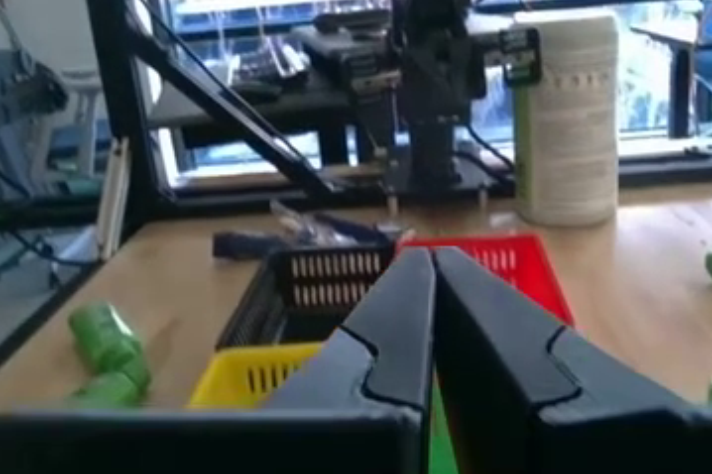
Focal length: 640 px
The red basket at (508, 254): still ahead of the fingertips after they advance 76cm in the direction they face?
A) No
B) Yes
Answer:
A)
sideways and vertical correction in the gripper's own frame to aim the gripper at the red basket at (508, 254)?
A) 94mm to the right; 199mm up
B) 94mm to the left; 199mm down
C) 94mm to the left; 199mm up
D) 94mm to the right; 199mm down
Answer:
D)
